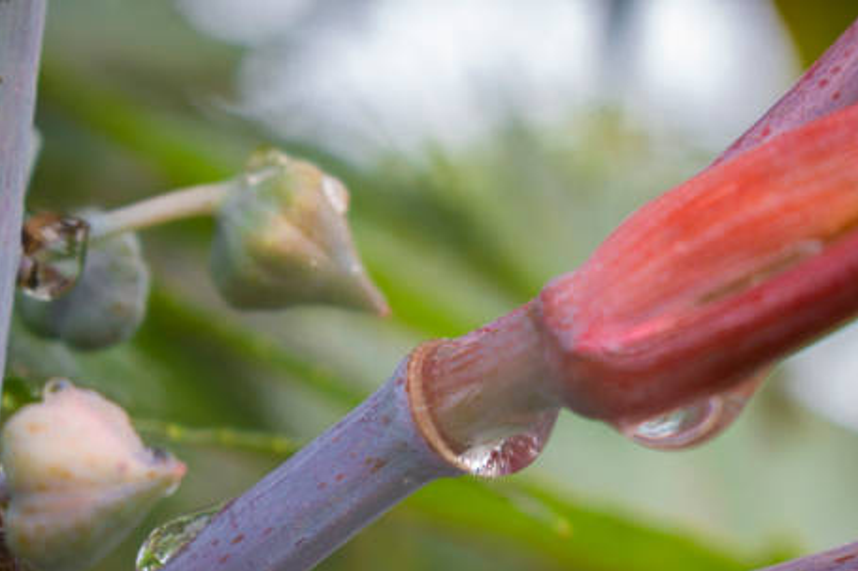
the cluster of buds @ <244, 259> → the green seed pod @ <78, 477> length (inches): 1
farther item, the green seed pod @ <78, 477> vs the cluster of buds @ <244, 259>: cluster of buds
